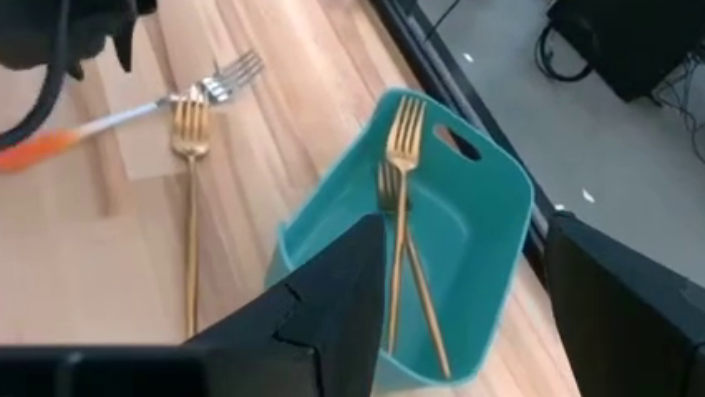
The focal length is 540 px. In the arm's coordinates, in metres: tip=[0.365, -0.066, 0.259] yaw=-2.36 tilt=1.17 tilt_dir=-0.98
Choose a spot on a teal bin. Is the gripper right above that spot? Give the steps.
Teal bin: at (460, 228)
Spot straight below the gripper: below the picture
Offset right in the picture ≈ 0.143 m
Offset up in the picture ≈ 0.209 m
Picture right, in the arm's axes = (cos(yaw), sin(yaw)) = (cos(-2.36), sin(-2.36)) = (-0.710, -0.704)
Picture up, in the arm's axes = (-sin(yaw), cos(yaw)) = (0.704, -0.710)
Move = offset right * picture right + offset up * picture up = 0.143 * (-0.710, -0.704) + 0.209 * (0.704, -0.710) = (0.046, -0.249) m
New position = tip + move = (0.365, -0.066) + (0.046, -0.249) = (0.411, -0.315) m
Length of the move = sqrt(0.046^2 + (-0.249)^2) = 0.253 m
Lined up (within 0.02 m)? 0.253 >= 0.02, so no
